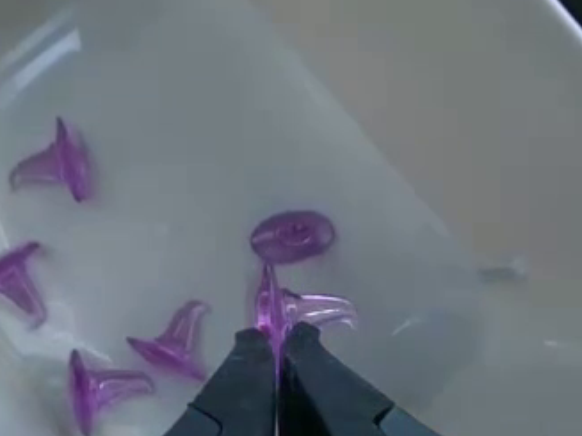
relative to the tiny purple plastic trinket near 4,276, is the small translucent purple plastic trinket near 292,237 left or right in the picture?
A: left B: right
B
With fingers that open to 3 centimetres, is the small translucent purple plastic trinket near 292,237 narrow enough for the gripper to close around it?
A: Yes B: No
A
